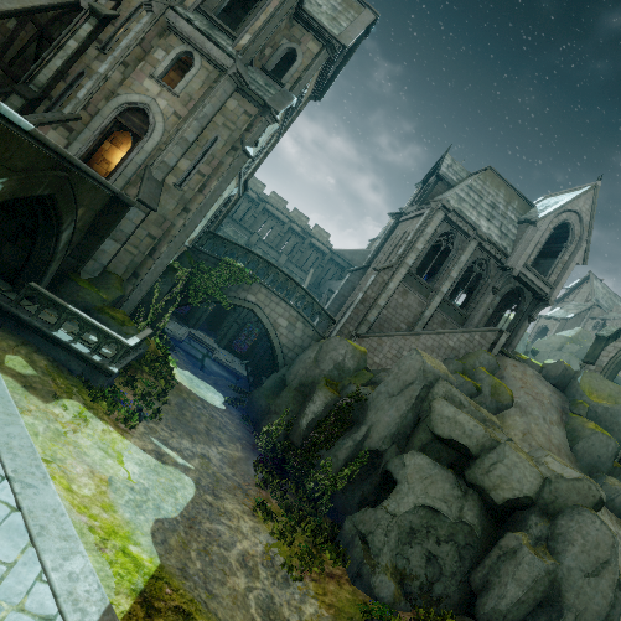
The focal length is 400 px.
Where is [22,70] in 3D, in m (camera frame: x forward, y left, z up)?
(18.20, 13.19, 11.15)

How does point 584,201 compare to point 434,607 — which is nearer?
point 434,607

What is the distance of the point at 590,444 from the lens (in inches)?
813

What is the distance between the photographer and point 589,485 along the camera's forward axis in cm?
1323

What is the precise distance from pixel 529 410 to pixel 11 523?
22407 mm

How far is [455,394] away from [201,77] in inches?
707

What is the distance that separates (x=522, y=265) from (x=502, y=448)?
17.6m

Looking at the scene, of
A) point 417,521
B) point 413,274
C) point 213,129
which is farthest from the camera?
point 413,274

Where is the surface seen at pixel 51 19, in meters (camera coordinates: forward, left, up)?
(17.39, 11.52, 13.06)

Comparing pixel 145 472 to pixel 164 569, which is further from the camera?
pixel 145 472

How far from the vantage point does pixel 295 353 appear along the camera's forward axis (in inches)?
914

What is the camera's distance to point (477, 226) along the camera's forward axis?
91.0 ft

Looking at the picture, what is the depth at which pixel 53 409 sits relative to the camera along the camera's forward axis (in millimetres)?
11668

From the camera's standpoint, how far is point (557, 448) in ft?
66.4

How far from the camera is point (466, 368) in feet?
79.6

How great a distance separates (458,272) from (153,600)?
980 inches

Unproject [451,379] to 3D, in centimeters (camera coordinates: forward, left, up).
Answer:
(1858, -670, -319)

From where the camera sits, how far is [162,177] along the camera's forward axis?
17.5 metres

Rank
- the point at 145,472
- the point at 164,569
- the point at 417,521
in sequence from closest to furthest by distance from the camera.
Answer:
the point at 164,569
the point at 145,472
the point at 417,521

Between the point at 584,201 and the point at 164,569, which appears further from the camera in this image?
the point at 584,201

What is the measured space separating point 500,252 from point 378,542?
870 inches

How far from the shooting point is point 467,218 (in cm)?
2750

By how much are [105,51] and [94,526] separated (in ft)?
65.1
